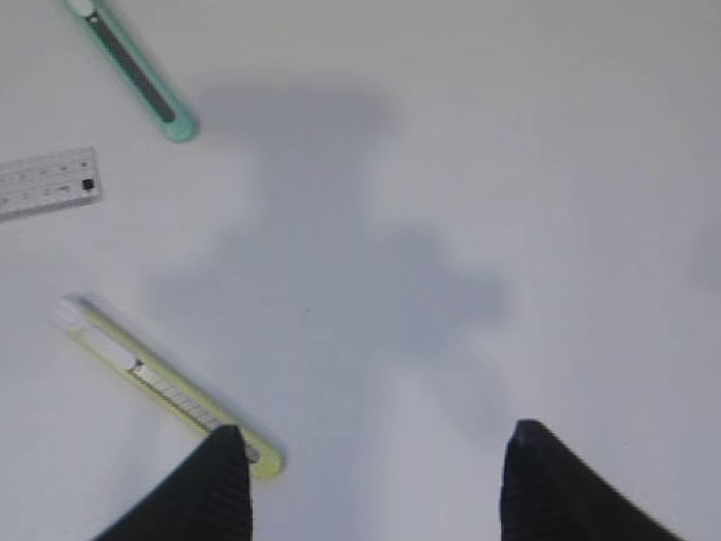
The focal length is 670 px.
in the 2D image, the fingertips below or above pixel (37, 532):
above
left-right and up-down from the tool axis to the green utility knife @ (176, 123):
left: 9.0 cm, then up: 1.7 cm
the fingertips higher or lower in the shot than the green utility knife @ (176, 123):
lower
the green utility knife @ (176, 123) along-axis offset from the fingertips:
23.7 cm
